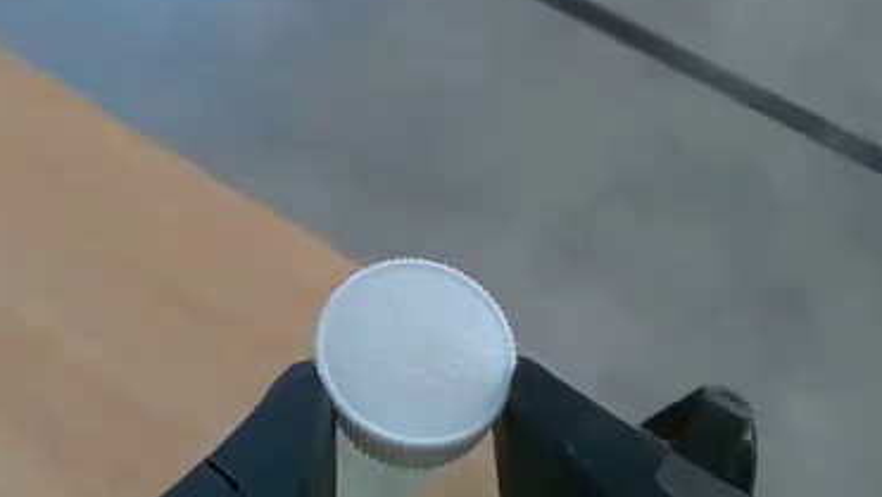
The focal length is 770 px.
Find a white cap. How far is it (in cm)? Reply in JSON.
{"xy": [417, 355], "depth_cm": 9.7}
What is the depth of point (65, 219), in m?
0.204
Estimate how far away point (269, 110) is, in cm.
136.7
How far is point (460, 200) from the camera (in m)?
1.323
